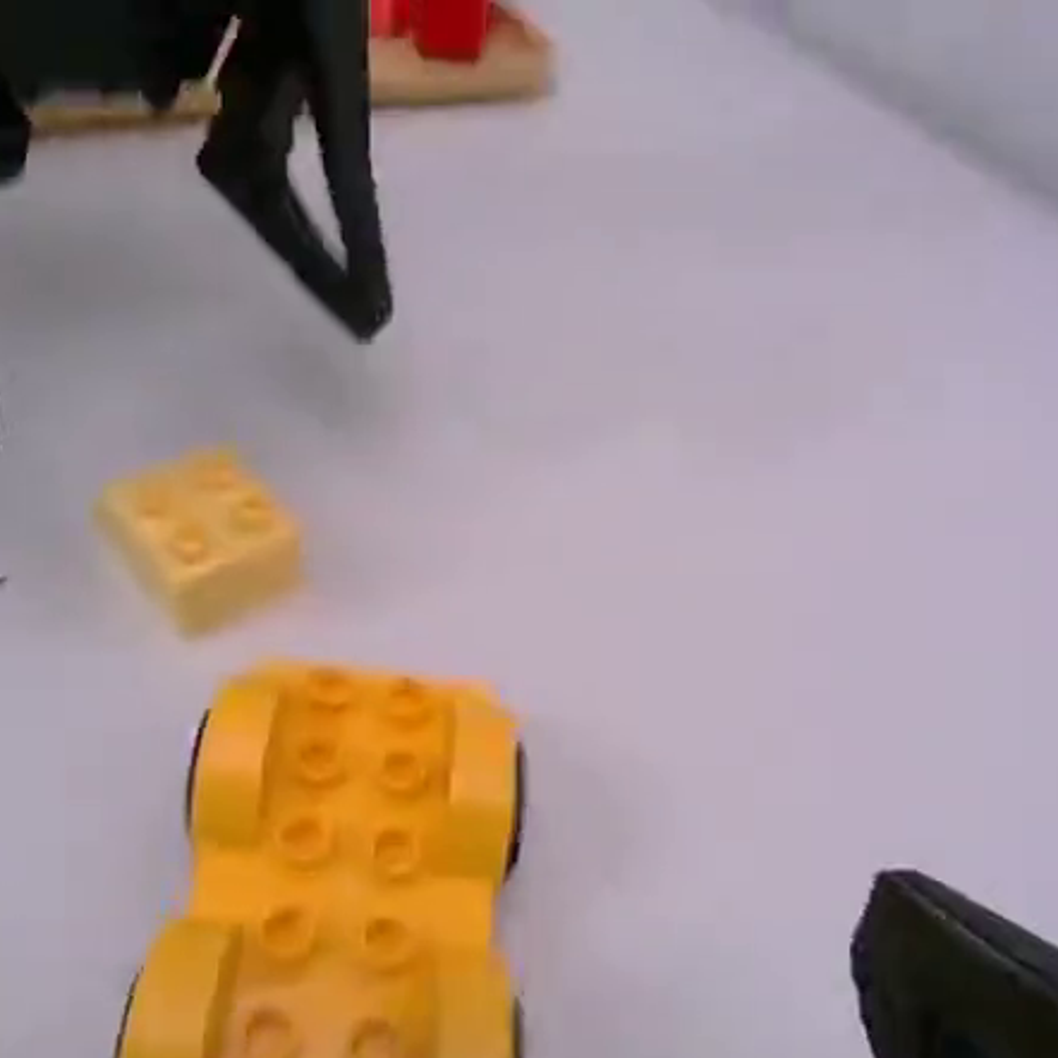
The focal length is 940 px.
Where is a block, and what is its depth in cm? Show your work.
Pixel: (199, 527)
Edges: (159, 468), (257, 607)
Apparent size = √((257 − 159)² + (607 − 468)²) = 170 px
Actual size ≈ 4.0 cm
Depth = focal length × actual size / apparent size = 940 × 4.0 / 170 = 22.1 cm
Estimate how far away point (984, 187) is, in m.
0.421
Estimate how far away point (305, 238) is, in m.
0.231
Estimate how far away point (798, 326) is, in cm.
32.7
